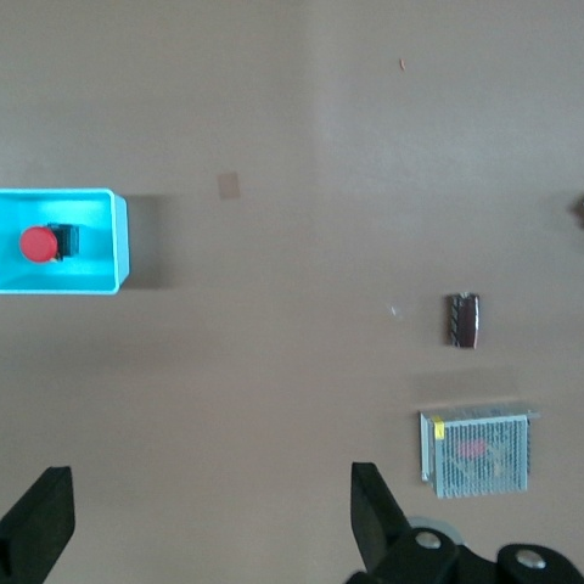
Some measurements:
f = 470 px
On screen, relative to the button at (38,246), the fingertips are lower.
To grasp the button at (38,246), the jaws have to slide left.
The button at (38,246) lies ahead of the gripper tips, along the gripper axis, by 324 millimeters.
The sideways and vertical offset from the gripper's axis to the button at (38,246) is 201 millimeters left and 86 millimeters up.
